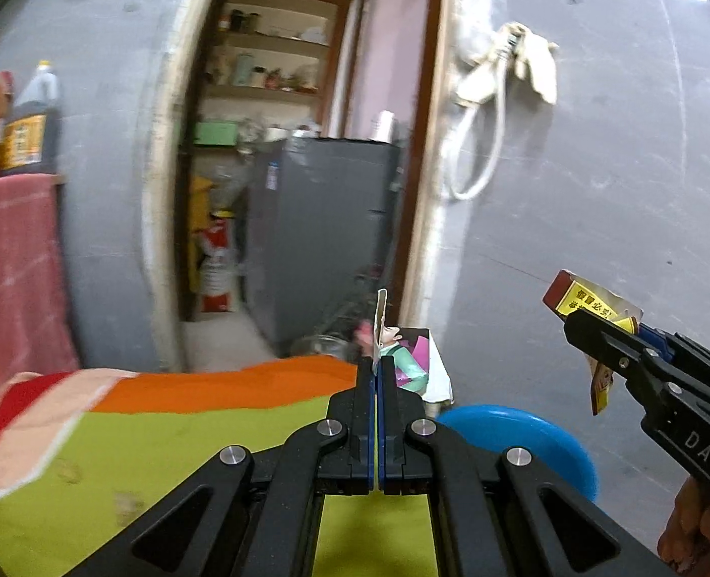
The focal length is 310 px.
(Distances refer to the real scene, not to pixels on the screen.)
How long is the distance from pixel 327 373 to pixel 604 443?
67.8cm

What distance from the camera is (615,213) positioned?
470 mm

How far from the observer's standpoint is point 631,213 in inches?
17.07

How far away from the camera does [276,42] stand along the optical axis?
4.769 feet

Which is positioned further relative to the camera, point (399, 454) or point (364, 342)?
point (364, 342)

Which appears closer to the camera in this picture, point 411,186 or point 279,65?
point 411,186

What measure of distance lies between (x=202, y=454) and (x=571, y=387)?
0.754m

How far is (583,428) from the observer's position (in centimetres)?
53.6

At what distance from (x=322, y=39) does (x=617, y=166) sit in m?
1.937

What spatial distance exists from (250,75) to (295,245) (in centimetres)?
130.6

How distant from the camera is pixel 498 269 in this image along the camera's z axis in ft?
2.600

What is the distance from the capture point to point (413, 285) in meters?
0.931

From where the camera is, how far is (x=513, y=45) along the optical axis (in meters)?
0.542

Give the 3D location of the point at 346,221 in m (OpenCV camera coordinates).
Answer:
(-0.034, -0.253, 1.147)

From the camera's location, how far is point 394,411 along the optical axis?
0.088m

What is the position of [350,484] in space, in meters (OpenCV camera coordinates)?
(-0.002, 0.049, 0.065)

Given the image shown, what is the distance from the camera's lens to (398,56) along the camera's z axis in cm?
114.4

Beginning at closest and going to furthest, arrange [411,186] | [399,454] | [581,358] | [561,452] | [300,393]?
[399,454]
[300,393]
[561,452]
[581,358]
[411,186]

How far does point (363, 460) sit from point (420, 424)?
0.063 feet

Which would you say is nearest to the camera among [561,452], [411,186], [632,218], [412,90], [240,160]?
[561,452]

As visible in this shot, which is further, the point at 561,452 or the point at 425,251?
the point at 425,251

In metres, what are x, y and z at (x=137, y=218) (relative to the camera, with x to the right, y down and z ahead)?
(-0.452, -0.142, 0.513)

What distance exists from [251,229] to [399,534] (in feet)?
4.469
